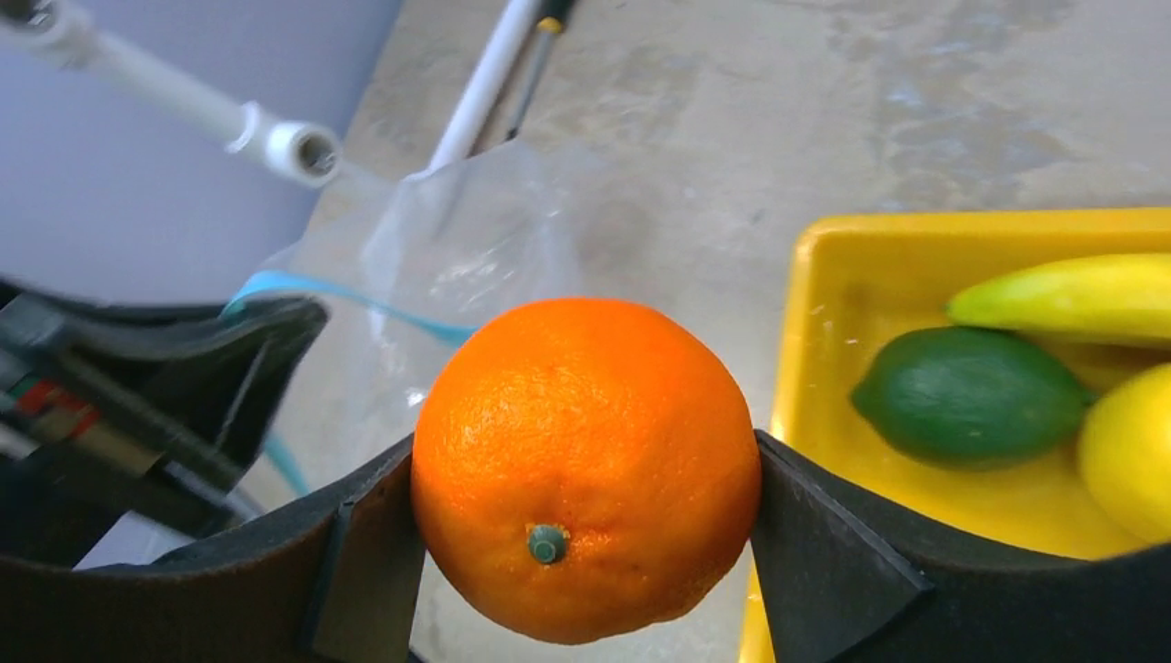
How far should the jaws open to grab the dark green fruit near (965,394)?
6.0 cm
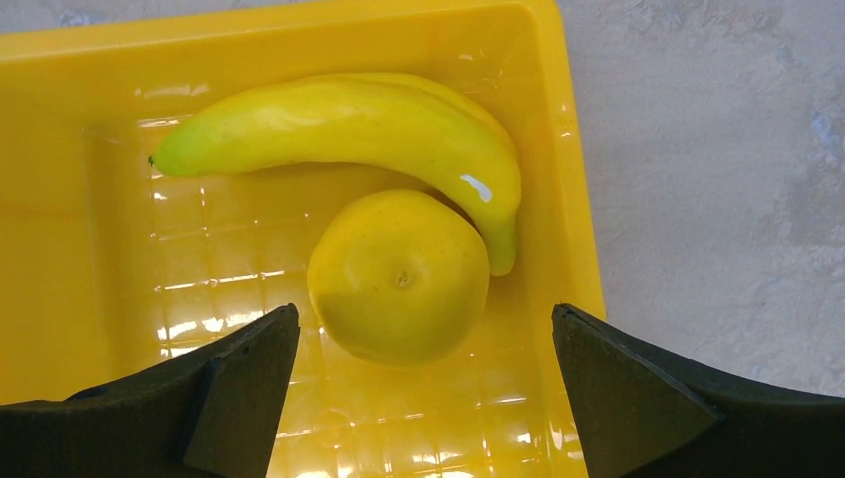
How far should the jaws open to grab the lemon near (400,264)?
6.5 cm
